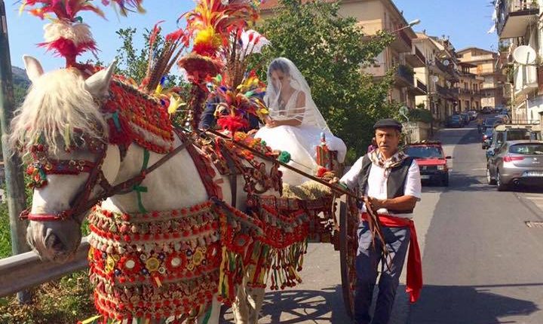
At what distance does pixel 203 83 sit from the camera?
3859mm

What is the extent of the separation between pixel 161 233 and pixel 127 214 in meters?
0.22

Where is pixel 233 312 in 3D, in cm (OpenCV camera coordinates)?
(-36, 144, 526)

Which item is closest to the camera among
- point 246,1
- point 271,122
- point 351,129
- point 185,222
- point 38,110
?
point 38,110

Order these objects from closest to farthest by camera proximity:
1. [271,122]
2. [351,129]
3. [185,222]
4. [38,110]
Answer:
[38,110], [185,222], [271,122], [351,129]

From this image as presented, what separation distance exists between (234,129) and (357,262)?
1628 millimetres

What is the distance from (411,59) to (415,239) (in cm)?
5186

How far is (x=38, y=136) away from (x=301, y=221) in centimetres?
276

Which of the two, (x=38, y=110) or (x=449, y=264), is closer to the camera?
(x=38, y=110)

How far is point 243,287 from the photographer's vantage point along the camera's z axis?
4508 mm

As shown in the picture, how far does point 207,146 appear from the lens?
3754 millimetres

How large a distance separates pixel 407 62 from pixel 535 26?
26127mm

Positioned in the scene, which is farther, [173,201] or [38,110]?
[173,201]

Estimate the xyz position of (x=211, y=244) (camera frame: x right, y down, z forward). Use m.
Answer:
(-0.36, 0.49, 3.28)

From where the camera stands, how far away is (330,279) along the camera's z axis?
6.88 meters

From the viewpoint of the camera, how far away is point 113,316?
3150 mm

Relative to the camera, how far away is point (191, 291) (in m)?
3.18

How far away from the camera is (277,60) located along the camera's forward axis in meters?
5.40

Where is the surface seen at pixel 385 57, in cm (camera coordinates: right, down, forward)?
(853, -780, 4109)

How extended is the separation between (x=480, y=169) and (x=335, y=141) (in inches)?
897

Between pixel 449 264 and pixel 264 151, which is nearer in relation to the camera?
pixel 264 151

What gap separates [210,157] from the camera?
11.9ft

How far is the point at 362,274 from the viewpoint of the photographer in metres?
4.76
